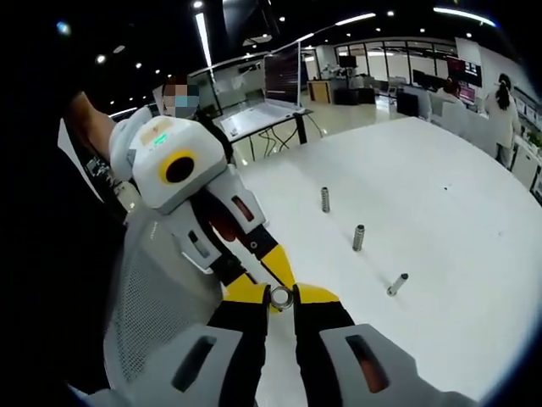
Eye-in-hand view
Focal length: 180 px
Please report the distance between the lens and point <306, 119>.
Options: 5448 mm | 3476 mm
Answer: 3476 mm
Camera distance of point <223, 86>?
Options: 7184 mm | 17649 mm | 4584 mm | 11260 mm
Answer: 4584 mm
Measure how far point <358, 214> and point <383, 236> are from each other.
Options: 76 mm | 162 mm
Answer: 76 mm
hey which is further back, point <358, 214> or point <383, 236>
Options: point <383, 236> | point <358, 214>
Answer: point <358, 214>
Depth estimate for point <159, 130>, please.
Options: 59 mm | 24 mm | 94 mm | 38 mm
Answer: 94 mm
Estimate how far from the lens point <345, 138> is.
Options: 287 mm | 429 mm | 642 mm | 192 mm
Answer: 642 mm
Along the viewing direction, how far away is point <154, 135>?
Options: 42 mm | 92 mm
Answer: 92 mm
